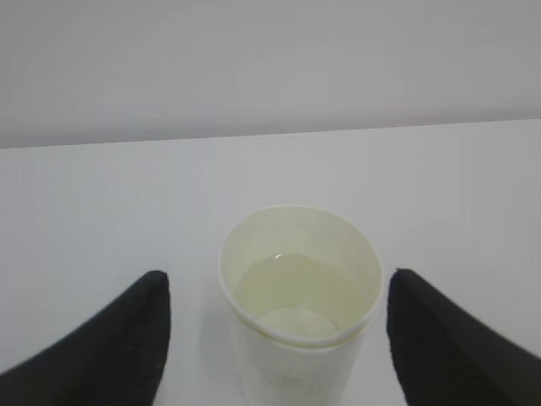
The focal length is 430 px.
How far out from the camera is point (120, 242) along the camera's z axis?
1.024ft

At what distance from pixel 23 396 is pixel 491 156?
43.3 centimetres

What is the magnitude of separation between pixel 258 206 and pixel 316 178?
6.5cm

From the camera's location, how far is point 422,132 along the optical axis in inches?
17.76

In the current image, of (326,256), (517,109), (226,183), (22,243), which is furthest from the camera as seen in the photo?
(517,109)

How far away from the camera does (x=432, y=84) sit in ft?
1.50

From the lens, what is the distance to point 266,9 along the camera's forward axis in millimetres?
383

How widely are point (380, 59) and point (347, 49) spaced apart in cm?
3.8

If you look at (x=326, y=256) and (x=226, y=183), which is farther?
(x=226, y=183)

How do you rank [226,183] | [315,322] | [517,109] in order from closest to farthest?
[315,322] → [226,183] → [517,109]

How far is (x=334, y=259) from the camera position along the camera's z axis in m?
0.20

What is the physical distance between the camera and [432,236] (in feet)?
1.04

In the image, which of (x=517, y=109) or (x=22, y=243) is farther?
(x=517, y=109)

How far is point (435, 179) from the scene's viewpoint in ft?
1.24

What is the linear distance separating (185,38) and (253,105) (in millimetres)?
95

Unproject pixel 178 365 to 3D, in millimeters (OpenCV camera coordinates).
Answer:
(-49, 87, 234)

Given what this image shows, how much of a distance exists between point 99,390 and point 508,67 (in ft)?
1.66

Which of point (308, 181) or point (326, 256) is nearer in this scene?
point (326, 256)

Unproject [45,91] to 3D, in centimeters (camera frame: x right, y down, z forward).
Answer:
(-21.6, -10.7, 41.0)

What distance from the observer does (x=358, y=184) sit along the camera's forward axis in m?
0.37

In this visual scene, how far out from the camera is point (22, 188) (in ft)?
1.21

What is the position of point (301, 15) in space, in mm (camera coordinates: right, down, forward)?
(29, -173, 391)

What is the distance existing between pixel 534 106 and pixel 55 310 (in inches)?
20.57
